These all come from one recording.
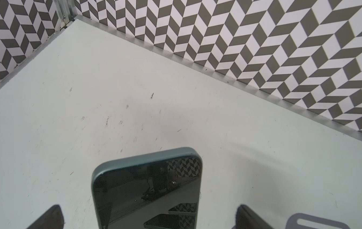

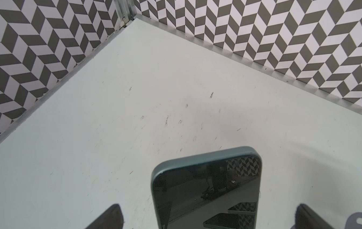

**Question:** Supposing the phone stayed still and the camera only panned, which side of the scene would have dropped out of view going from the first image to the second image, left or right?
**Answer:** Right.

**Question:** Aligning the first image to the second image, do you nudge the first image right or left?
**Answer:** Right.

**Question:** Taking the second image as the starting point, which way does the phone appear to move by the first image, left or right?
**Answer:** Left.

